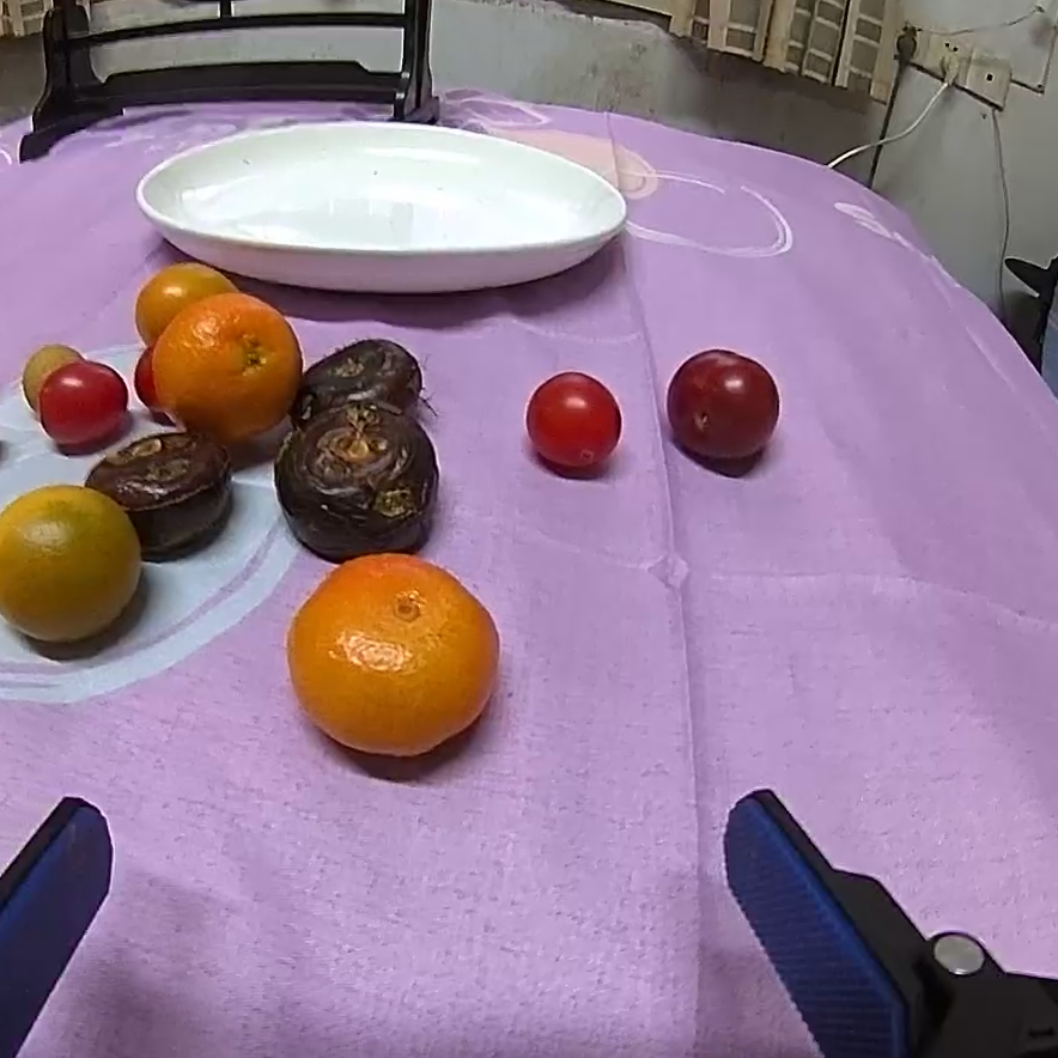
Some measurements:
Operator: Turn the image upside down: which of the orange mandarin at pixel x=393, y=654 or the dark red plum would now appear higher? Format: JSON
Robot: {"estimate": "the orange mandarin"}
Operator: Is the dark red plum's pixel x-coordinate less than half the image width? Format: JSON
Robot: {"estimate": "no"}
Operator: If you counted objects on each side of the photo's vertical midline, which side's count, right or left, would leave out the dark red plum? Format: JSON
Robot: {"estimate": "left"}
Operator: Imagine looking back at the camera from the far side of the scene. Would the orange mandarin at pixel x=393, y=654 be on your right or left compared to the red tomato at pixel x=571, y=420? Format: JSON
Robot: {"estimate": "right"}
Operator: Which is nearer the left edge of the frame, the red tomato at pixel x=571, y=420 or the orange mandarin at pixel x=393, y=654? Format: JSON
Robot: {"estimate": "the orange mandarin"}
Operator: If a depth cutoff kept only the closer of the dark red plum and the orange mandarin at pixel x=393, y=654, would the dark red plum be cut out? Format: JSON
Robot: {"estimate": "yes"}
